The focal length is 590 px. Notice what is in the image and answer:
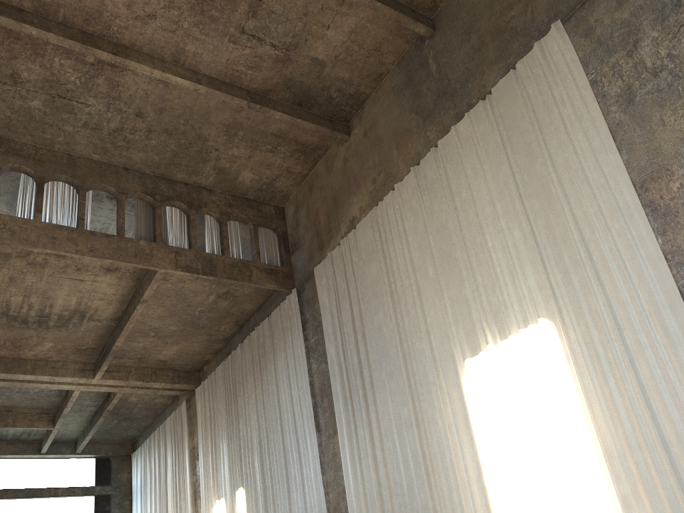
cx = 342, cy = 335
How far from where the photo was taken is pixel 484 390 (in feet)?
31.3

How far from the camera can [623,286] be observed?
25.2ft

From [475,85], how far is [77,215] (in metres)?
9.13

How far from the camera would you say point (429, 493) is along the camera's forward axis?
33.7 feet

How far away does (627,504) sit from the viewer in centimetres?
732

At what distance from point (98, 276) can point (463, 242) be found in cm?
945

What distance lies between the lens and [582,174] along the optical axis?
8353mm

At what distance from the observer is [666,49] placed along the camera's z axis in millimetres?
7698

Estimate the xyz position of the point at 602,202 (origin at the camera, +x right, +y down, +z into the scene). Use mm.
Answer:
(3589, -1837, 8099)

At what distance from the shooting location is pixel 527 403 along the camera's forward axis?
876 cm

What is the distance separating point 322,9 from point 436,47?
7.79ft

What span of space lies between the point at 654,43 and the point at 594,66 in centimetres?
88

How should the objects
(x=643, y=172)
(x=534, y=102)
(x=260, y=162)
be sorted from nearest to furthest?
1. (x=643, y=172)
2. (x=534, y=102)
3. (x=260, y=162)

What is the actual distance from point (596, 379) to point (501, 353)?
5.71 ft

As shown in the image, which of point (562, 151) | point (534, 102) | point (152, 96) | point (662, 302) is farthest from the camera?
point (152, 96)

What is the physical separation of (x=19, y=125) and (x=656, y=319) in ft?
43.1

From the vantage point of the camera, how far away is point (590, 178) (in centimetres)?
830

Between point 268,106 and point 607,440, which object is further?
point 268,106

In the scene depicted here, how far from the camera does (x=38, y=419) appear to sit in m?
22.9

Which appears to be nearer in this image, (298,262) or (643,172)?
(643,172)

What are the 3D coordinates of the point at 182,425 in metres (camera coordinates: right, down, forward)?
(-6.00, 3.37, 22.01)

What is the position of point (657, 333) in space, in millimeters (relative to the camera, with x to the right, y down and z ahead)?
(3899, -28, 7252)

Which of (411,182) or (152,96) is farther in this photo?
(152,96)
